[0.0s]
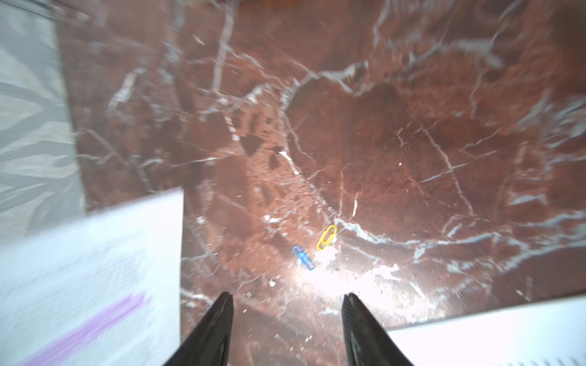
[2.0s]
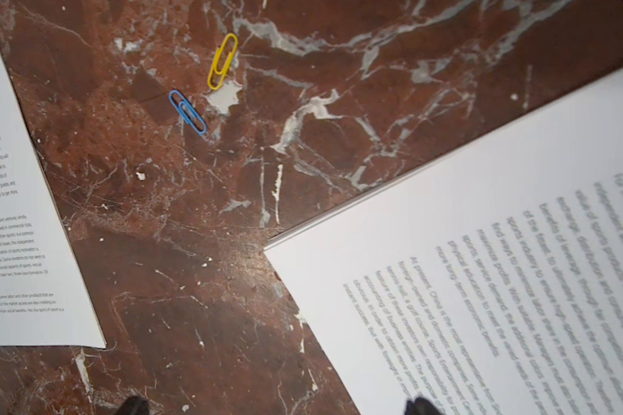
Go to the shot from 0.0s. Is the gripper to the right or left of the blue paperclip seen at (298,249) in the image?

Left

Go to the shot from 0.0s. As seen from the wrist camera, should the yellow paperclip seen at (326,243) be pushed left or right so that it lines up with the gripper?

Left

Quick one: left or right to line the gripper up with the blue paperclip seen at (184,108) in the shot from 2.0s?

Left

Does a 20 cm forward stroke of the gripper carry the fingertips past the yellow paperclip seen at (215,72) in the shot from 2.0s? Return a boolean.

True

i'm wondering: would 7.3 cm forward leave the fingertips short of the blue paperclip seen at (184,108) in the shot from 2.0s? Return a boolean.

True

